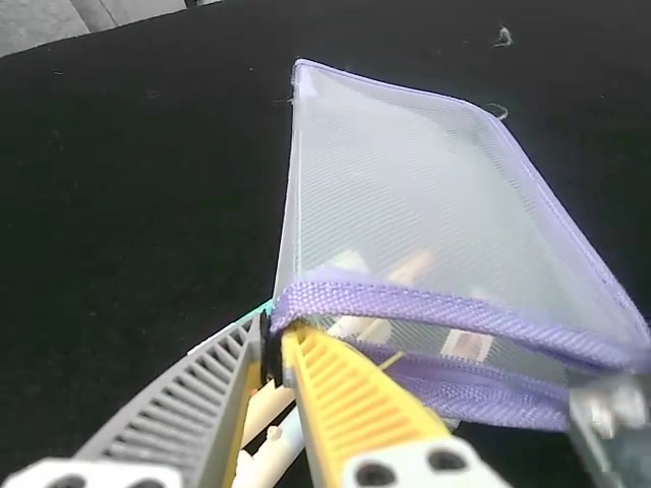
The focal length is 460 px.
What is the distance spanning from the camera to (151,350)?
0.701 feet

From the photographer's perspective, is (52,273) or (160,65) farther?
(160,65)

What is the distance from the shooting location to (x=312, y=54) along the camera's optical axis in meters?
0.373

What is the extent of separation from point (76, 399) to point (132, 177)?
0.461 ft

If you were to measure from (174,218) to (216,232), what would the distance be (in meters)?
0.029

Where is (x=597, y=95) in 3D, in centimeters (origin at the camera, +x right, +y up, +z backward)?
(19.2, 10.5, -32.4)

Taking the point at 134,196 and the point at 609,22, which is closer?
the point at 134,196

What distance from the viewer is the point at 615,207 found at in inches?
10.13

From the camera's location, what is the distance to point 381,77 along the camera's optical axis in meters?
0.348

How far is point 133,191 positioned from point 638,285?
0.917 feet

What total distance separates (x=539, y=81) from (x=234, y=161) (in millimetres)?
228

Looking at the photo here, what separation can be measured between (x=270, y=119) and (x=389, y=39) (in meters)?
0.140

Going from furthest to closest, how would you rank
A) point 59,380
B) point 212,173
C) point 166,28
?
point 166,28 → point 212,173 → point 59,380

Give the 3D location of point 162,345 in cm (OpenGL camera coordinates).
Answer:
(-7.6, -4.7, -21.5)

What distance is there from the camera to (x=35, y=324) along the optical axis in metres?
0.225

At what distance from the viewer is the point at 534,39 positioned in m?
0.375

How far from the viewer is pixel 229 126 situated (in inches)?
12.53

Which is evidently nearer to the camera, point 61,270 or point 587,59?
point 61,270

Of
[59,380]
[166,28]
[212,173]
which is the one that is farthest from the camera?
[166,28]

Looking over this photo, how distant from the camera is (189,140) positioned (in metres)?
0.310

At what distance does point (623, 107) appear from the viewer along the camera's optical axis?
1.033ft

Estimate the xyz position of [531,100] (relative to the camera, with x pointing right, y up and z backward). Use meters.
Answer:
(0.145, 0.102, -0.325)

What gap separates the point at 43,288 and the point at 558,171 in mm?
297
